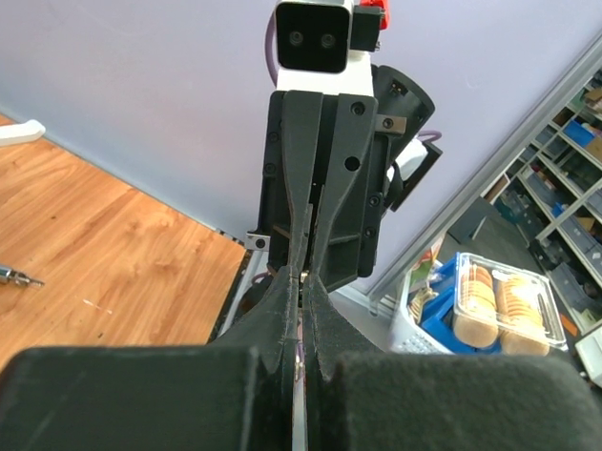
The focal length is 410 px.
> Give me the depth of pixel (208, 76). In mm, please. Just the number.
767
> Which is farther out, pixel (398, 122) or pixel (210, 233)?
pixel (210, 233)
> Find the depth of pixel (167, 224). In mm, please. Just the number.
790
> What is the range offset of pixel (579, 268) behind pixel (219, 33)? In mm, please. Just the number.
3570
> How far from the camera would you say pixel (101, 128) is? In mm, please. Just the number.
845
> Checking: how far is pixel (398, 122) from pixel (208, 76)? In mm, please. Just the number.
619
